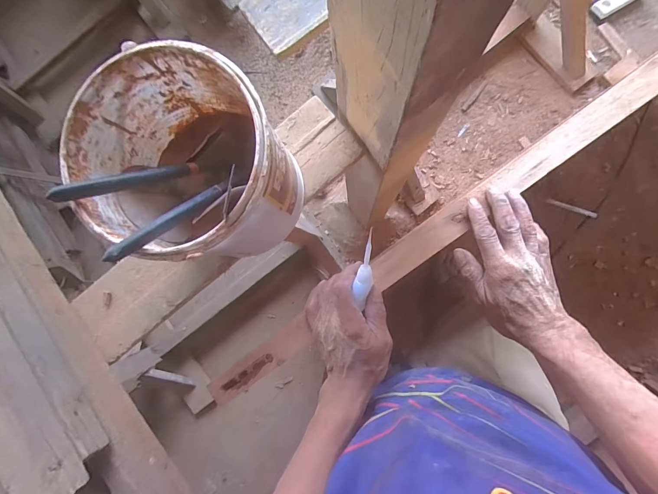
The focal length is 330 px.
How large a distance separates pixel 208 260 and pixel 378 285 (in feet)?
0.745

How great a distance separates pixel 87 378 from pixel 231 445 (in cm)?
106.0

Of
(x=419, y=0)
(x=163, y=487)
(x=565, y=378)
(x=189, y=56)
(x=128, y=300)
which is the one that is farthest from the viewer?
(x=128, y=300)

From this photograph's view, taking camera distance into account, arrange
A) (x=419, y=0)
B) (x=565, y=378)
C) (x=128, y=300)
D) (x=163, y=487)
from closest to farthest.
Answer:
1. (x=419, y=0)
2. (x=565, y=378)
3. (x=163, y=487)
4. (x=128, y=300)

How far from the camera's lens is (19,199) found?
1278 millimetres

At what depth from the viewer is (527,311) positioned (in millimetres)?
358

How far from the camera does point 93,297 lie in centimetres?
48.8

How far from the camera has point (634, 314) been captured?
3.725 feet

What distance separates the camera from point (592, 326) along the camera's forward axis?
1135mm

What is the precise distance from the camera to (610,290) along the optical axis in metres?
1.135

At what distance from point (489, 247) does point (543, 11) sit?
4.134ft

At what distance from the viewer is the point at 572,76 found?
3.819 feet

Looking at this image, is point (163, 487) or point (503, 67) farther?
point (503, 67)

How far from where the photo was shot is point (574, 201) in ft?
3.762

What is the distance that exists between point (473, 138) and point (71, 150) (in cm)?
122.5

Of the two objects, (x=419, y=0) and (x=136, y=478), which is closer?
(x=419, y=0)

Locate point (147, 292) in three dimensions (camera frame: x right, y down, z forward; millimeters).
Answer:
(-254, 64, 463)

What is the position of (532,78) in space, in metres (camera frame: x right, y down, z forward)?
(0.741, -0.613, 1.206)

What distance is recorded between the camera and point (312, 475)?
13.61 inches

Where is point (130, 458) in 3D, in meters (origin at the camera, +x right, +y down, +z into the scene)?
(-0.256, 0.272, 0.427)

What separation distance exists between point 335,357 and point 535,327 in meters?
0.221

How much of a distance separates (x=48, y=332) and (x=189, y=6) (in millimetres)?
1517

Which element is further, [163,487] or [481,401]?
[163,487]
